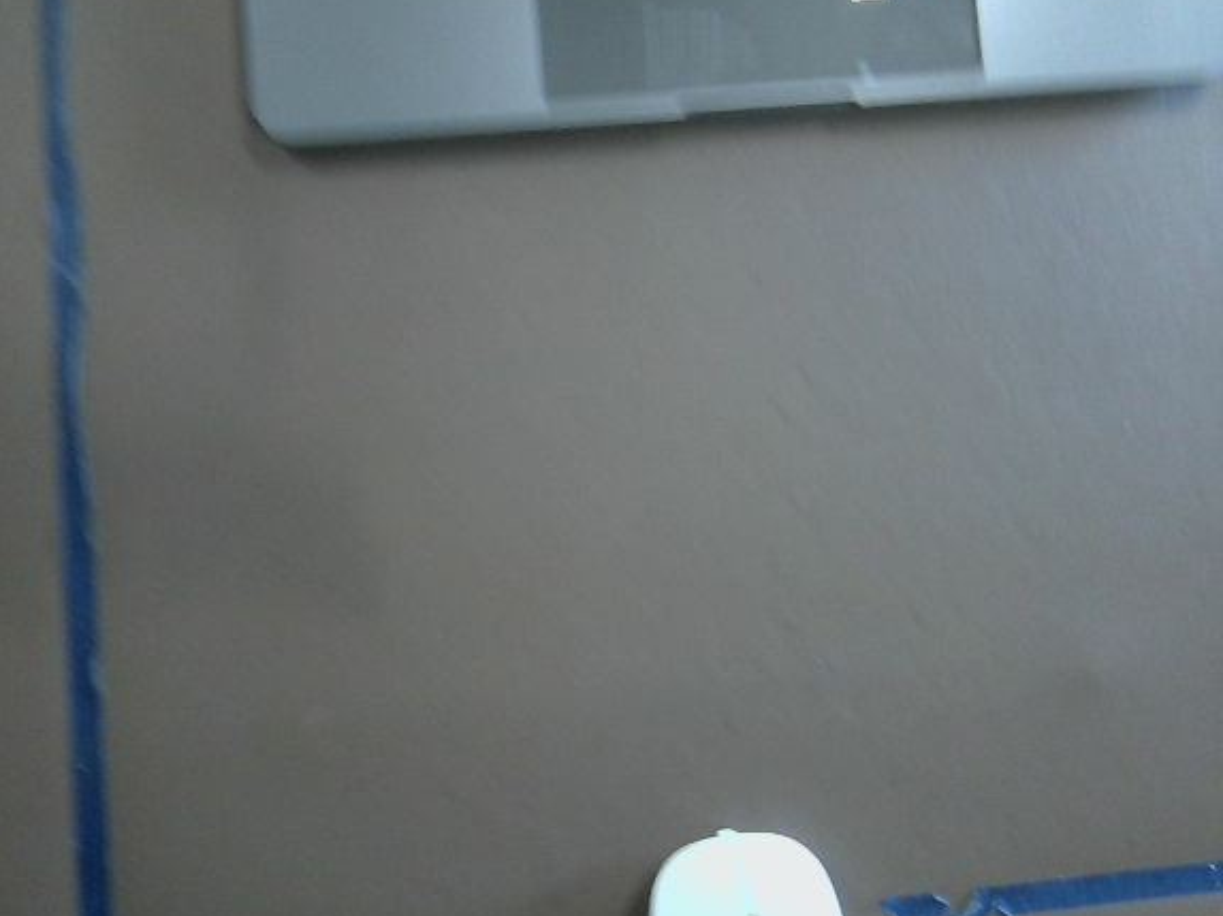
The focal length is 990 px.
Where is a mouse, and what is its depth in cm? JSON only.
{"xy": [741, 897], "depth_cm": 26.7}
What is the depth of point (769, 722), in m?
0.276
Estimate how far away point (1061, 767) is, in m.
0.279
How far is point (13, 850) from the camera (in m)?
0.268
